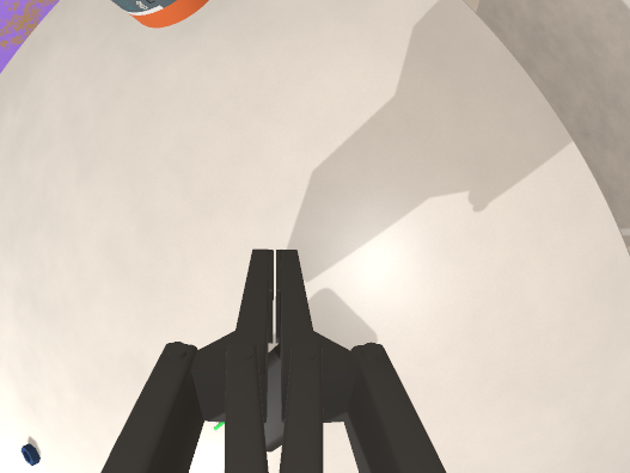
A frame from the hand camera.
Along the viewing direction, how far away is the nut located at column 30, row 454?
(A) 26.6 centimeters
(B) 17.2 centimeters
(B)
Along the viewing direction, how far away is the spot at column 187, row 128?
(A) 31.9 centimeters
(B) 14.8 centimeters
(B)
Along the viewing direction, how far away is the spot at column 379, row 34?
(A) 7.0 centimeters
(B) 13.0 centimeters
(B)
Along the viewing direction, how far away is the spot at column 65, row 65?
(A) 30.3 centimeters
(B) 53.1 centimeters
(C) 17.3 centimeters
(C)
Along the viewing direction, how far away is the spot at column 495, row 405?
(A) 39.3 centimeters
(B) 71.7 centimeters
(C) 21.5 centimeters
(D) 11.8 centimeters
(D)
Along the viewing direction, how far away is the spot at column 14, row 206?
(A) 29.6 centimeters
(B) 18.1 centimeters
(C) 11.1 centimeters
(B)
